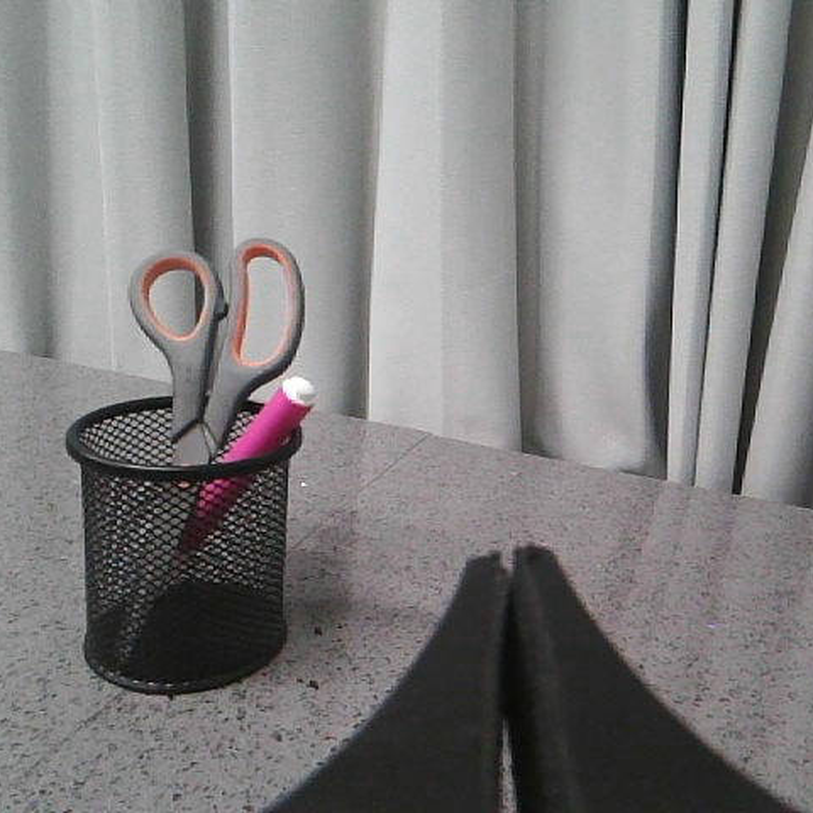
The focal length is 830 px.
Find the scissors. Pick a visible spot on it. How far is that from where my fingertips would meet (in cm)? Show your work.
Where the fingertips would meet: at (519, 614), depth: about 11.7 cm
Scissors: at (212, 373), depth: about 38.0 cm
Forward = object depth - fingertip depth = 38.0 - 11.7 = 26.3 cm
Right of the fingertips: about -13.8 cm
Down from the fingertips: about -3.9 cm
Straight-line distance = sqrt(forward^2 + right^2 + down^2) = sqrt(26.3^2 + (-13.8)^2 + (-3.9)^2) = 30.0 cm
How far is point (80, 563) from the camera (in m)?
0.42
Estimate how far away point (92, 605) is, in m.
0.34
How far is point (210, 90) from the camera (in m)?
0.67
